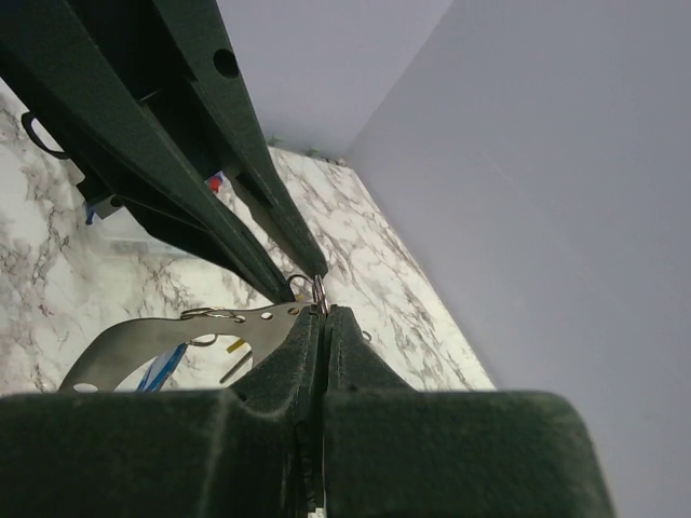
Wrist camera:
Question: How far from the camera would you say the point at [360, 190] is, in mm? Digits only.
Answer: 927

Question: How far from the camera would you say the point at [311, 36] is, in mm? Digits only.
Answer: 743

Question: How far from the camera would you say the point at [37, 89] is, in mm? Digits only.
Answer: 120

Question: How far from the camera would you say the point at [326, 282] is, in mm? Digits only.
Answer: 642

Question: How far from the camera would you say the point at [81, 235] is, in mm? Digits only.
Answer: 443

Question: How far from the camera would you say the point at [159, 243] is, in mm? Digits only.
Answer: 476

